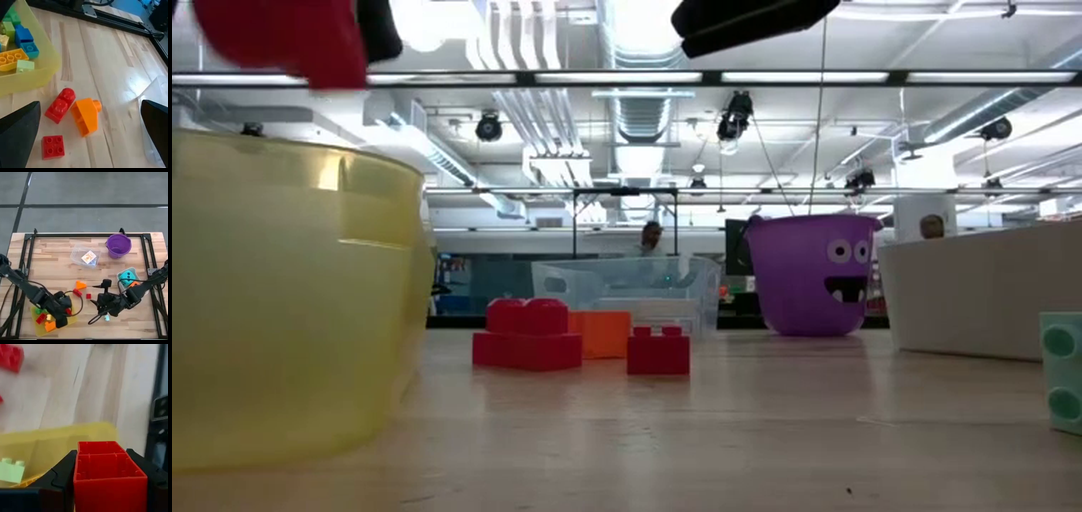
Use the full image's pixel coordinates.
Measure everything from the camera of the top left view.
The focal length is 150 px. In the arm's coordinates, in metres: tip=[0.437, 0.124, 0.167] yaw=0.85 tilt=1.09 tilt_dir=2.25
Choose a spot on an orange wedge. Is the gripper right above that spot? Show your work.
Orange wedge: pixel (86, 114)
Going straight down, the gripper lands at: (52, 164)
Offset right in the image ≈ 0.048 m
Offset up in the image ≈ 0.082 m
Image right, in the arm's axes = (cos(yaw), sin(yaw)) = (cos(0.85), sin(0.85)) = (0.660, 0.751)
Image up, in the arm's axes = (-sin(yaw), cos(yaw)) = (-0.751, 0.660)
Move = offset right * image right + offset up * image up = 0.048 * (0.660, 0.751) + 0.082 * (-0.751, 0.660) = (-0.030, 0.090) m
New position = tip + move = (0.437, 0.124) + (-0.030, 0.090) = (0.407, 0.214) m
Distance to move = sqrt((-0.030)^2 + 0.090^2) = 0.095 m
Lined up (within 0.02 m)? 0.095 >= 0.02, so no
